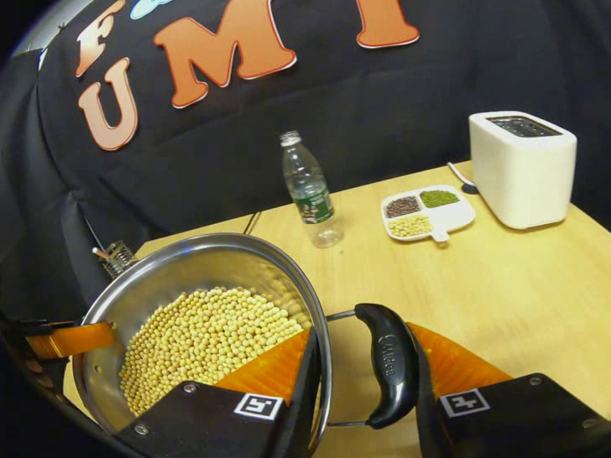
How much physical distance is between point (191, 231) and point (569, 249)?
0.888m

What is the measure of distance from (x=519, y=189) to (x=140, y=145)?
37.17 inches

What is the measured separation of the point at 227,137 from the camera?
662 millimetres

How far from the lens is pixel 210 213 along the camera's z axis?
2.679 ft

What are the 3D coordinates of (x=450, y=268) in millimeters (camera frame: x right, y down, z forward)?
(200, 67, 334)

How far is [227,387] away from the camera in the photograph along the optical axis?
0.273 ft

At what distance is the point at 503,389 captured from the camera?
0.174ft

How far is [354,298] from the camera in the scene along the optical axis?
1.180ft

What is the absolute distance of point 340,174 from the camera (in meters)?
0.707

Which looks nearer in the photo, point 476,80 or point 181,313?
point 181,313

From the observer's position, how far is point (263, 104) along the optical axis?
0.601 metres

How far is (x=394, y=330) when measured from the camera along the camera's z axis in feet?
0.363

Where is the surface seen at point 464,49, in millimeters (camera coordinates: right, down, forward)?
(375, -520, 440)

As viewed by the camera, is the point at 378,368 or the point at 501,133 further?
the point at 501,133

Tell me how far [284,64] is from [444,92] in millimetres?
411

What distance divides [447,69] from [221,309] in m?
0.729

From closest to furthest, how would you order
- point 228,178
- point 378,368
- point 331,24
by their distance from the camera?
1. point 378,368
2. point 331,24
3. point 228,178
